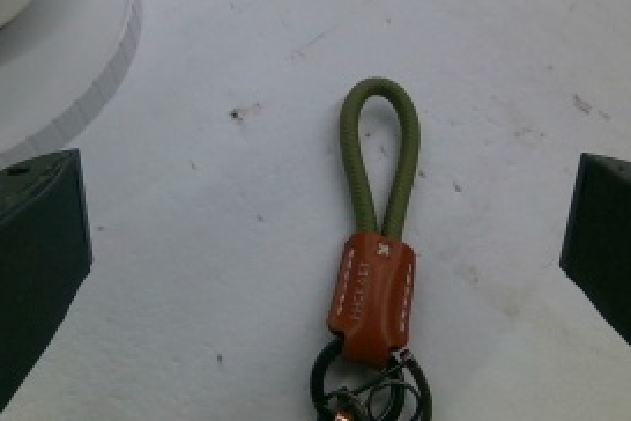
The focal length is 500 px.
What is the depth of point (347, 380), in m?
0.151
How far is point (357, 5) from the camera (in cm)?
23.2
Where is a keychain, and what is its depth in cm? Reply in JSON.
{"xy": [368, 320], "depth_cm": 14.8}
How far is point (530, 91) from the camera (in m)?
0.212
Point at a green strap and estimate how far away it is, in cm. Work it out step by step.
Pixel: (375, 86)
Opposite edges: (343, 159), (417, 159)
Apparent span = 417 - 343 = 74 px
Real span ≈ 2.8 cm
Depth = focal length × real span / apparent span = 500 × 2.8 / 74 = 18.9 cm
